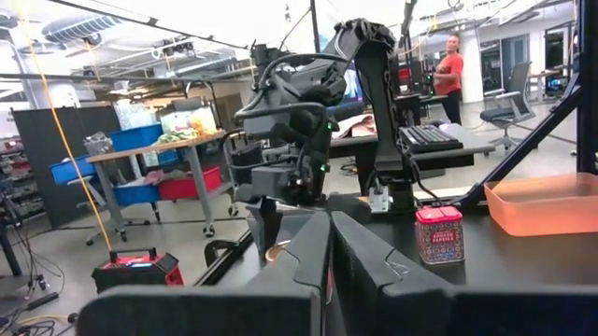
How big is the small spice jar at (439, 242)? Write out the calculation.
Actual span ~ 9.0 cm
Endpoints: (438, 208), (441, 263)
Apparent span = sqrt((441 - 438)**2 + (263 - 208)**2) = 55 px
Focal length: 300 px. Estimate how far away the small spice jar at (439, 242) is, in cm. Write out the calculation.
Depth = focal length * actual span / apparent span = 300 * 9.0 / 55 = 49.1 cm
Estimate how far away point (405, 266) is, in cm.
6.5
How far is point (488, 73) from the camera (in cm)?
408.9
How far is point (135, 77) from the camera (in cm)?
499.2
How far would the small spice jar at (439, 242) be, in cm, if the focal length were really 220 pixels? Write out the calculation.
Depth = focal length * actual span / apparent span = 220 * 9.0 / 55 = 36.0 cm
